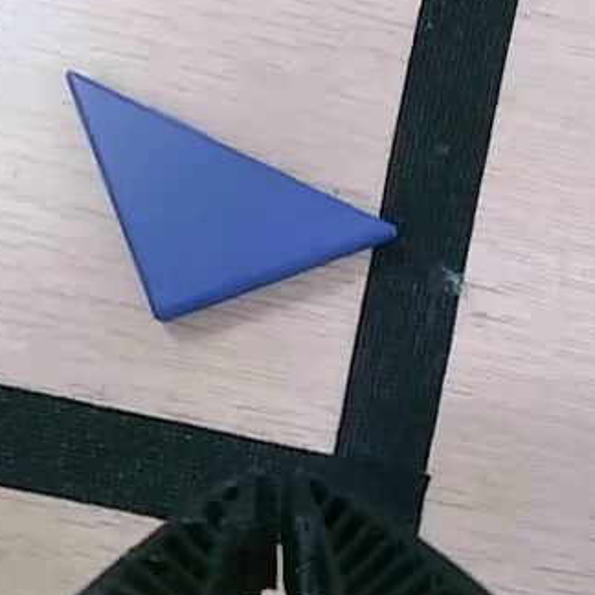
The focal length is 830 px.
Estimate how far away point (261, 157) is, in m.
0.16
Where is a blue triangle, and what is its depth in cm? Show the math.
Position in the image: (217, 224)
Endpoints: (154, 313), (233, 151)
Size in pixels = sqrt((233 - 154)^2 + (313 - 151)^2) = 180 px
Real size: about 3.3 cm
Distance = focal length * real size / size in pixels = 830 * 3.3 / 180 = 15.2 cm
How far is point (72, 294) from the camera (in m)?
0.16
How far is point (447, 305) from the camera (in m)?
0.16
